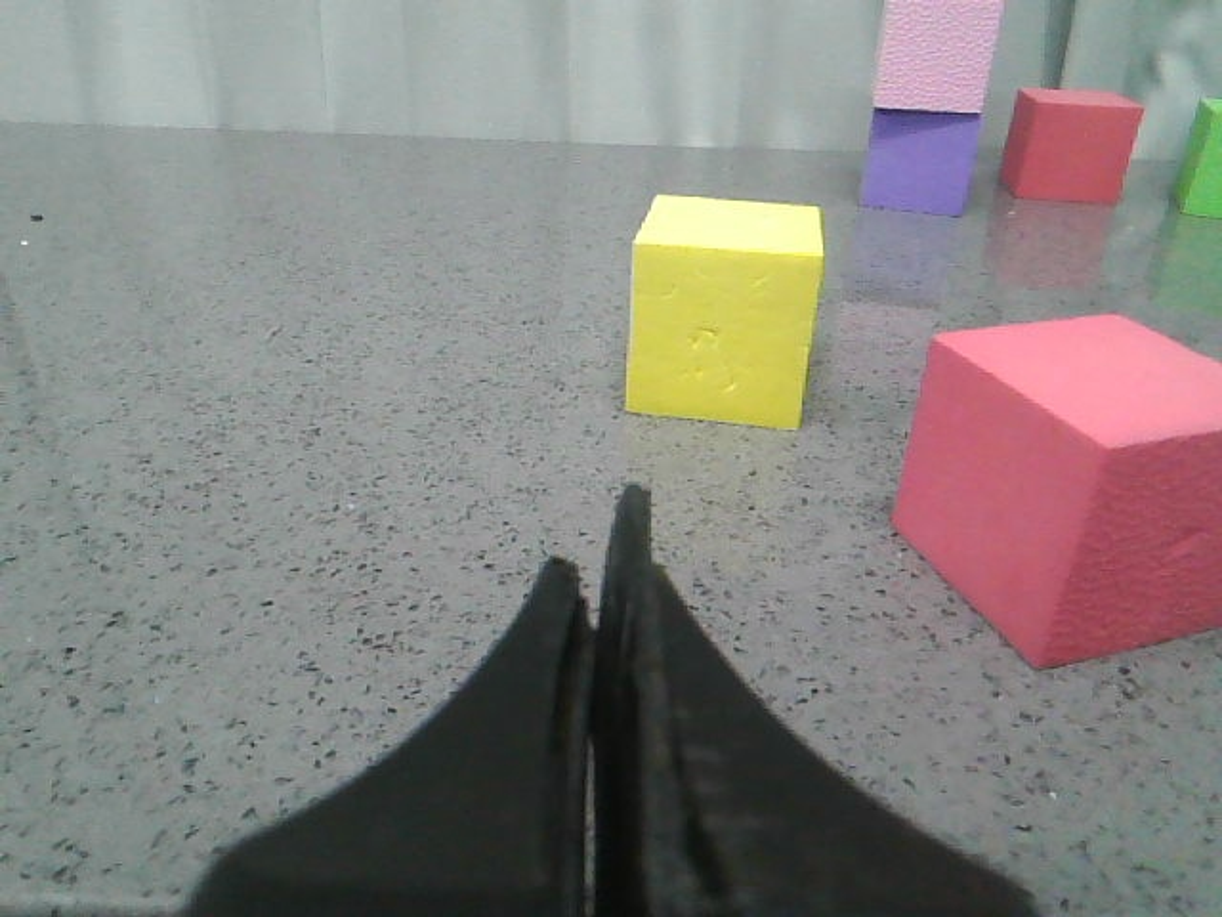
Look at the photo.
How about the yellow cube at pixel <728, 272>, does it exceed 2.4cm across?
yes

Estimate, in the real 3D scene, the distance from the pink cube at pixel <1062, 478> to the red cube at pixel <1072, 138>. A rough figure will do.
46cm

